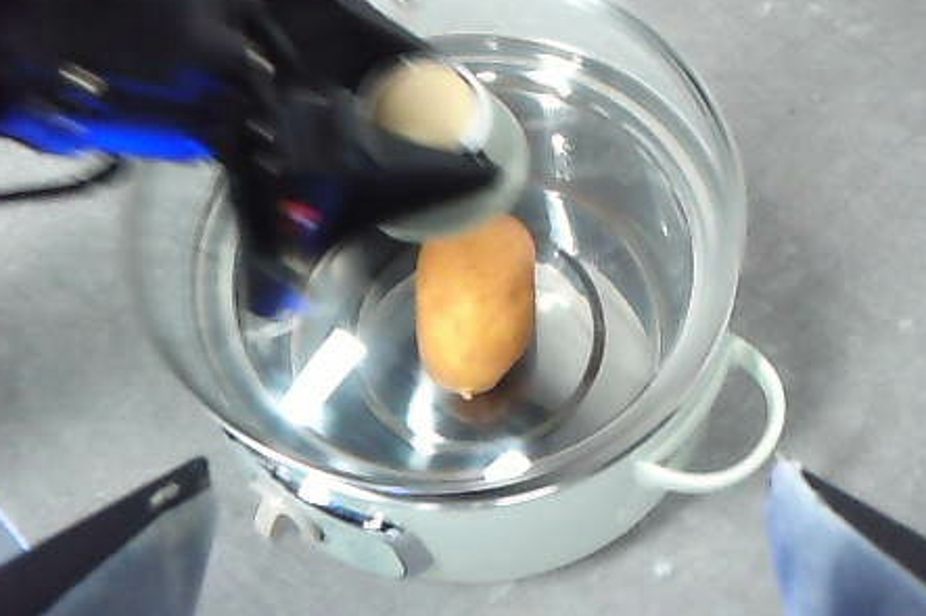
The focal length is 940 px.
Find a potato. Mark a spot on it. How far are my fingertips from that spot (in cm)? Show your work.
Where the fingertips would meet: at (492, 481), depth ≈ 13.4 cm
Potato: at (473, 276), depth ≈ 42.9 cm
Forward = object depth - fingertip depth = 42.9 - 13.4 = 29.5 cm
Right of the fingertips ≈ -0.9 cm
Down from the fingertips ≈ -3.7 cm
Straight-line distance = √(forward² + right² + down²) = √(29.5² + (-0.9)² + (-3.7)²) = 29.7 cm
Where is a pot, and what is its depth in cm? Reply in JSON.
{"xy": [408, 479], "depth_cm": 36.6}
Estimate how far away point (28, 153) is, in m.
0.627
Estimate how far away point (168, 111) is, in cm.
28.4
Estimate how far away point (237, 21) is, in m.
0.296
